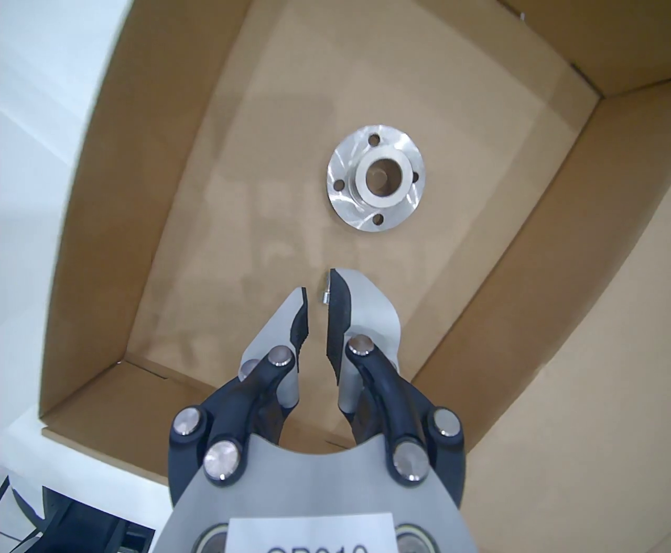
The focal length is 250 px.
**How wide should I open the fingers to get around the round metal flange at <376, 175>? Give it in inches. Roughly is fine.**
About 2 inches, judging by the image.

**Looking at this photo, what's the depth of the small silver bolt at <222, 457>? Give it in inches. Roughly is fine.**
The camera is 2 inches from the small silver bolt at <222, 457>.

**How far off is the round metal flange at <376, 175> from the small silver bolt at <222, 457>? Give it in inches. Roughly is fine.**
Roughly 6 inches.

